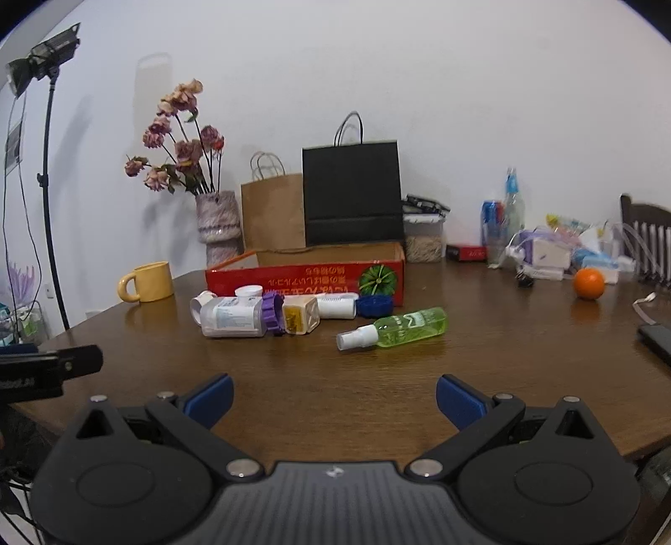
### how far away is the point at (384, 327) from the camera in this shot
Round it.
It's roughly 13 in from the lens.

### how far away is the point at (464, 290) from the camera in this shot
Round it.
It's roughly 21 in from the lens.

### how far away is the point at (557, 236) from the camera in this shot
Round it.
It's roughly 23 in from the lens.

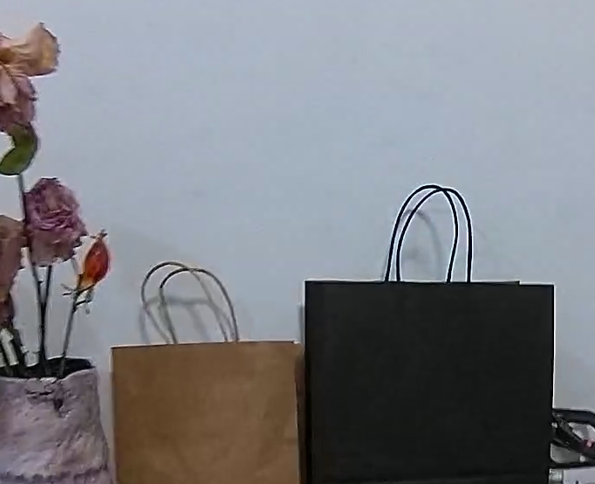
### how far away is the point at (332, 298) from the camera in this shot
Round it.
It's roughly 25 in from the lens.

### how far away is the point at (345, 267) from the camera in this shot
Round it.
It's roughly 29 in from the lens.

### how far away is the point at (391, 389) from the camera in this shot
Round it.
It's roughly 25 in from the lens.

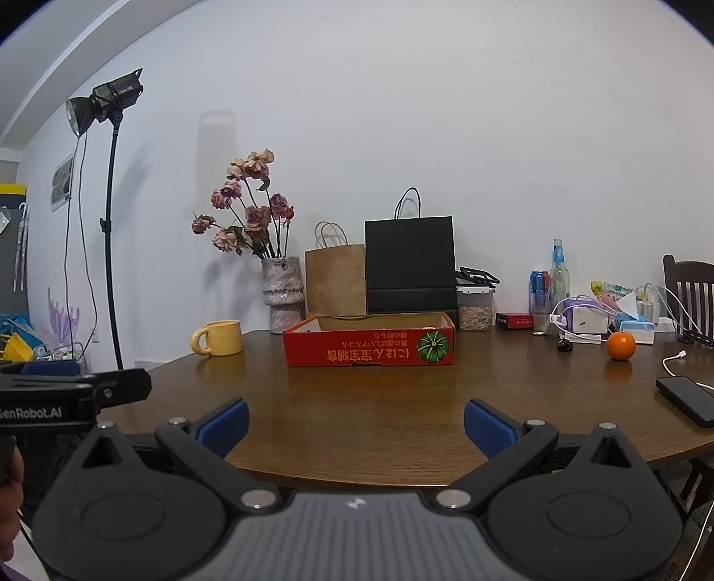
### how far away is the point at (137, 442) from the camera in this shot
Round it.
It's roughly 3 in from the lens.

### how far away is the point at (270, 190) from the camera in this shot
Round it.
It's roughly 43 in from the lens.

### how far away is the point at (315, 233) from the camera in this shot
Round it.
It's roughly 42 in from the lens.

